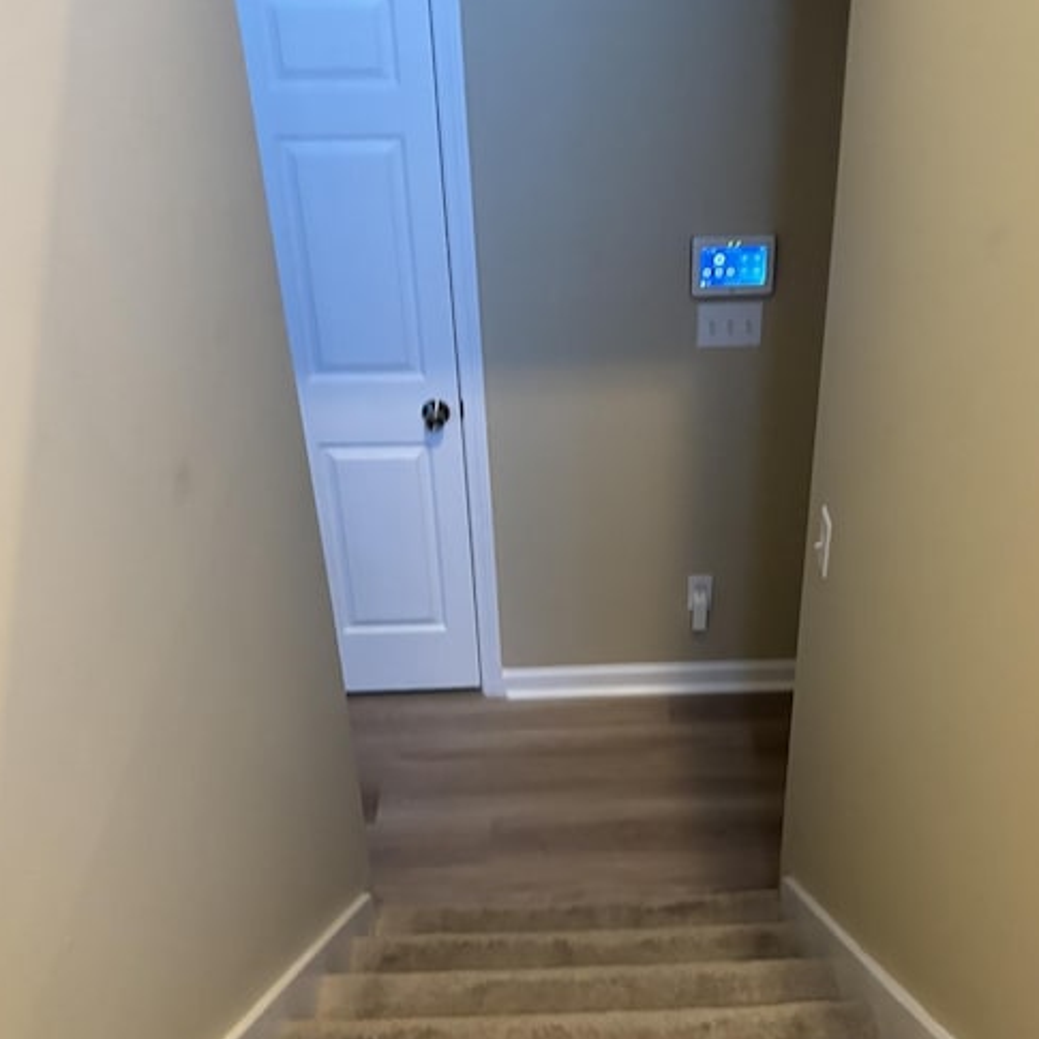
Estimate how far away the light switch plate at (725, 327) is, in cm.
335.9
